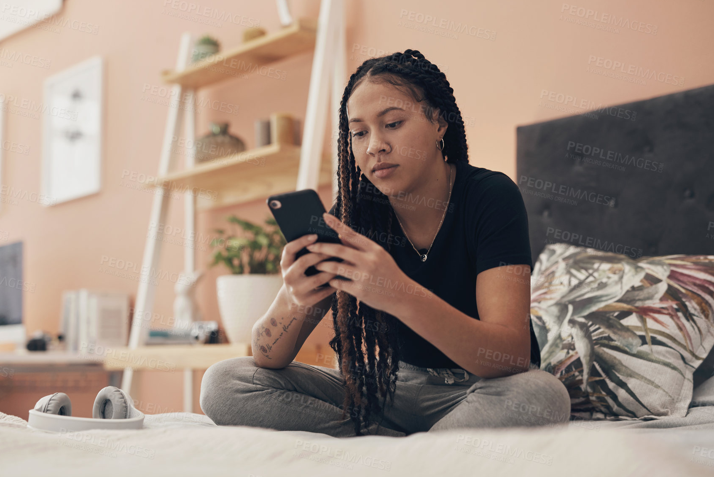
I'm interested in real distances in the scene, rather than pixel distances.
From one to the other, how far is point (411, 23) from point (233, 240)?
913 mm

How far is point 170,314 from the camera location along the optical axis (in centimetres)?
277

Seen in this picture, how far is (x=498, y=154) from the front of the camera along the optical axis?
191 centimetres

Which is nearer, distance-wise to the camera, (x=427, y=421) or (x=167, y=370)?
(x=427, y=421)

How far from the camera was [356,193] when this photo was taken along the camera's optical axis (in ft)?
4.26

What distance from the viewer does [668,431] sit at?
40.5 inches

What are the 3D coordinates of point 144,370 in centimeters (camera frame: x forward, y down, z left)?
(255, 52, 84)

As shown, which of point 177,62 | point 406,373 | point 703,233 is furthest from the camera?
point 177,62

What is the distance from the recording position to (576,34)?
1.78m

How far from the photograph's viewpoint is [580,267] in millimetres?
1436

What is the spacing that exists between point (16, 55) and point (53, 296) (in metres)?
1.47

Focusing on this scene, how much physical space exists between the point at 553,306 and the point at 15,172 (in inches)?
133

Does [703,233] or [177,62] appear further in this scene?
[177,62]

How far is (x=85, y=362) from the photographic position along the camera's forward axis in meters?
2.78

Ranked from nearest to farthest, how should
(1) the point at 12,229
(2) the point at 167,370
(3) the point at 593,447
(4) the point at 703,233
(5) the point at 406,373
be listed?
1. (3) the point at 593,447
2. (5) the point at 406,373
3. (4) the point at 703,233
4. (2) the point at 167,370
5. (1) the point at 12,229

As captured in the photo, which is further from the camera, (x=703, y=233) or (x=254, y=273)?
(x=254, y=273)

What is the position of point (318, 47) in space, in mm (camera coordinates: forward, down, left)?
(2086, -621, 126)

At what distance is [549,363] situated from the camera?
1291mm

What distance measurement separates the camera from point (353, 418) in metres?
1.11

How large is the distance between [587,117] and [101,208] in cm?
239

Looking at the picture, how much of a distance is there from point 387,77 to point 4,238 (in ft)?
11.1

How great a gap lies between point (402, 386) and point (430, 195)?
14.1 inches

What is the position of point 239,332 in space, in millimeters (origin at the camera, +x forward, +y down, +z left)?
(2028, 298, 370)
